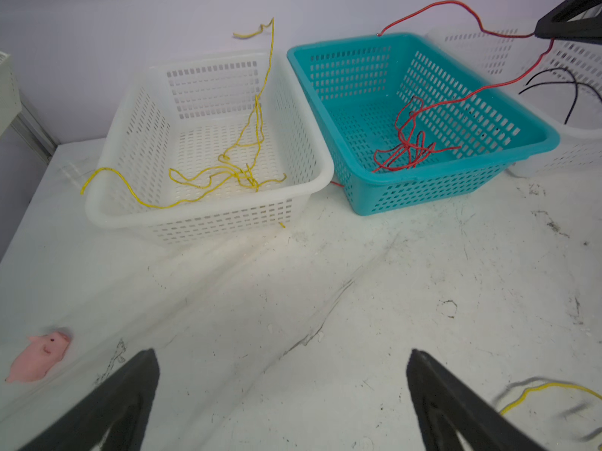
1. Depth estimate for the pink pig toy, please. (in millimetres) Don't use digits. Don't guess: give "can't see it" if it isn't shown.
two hundred thirty-eight millimetres
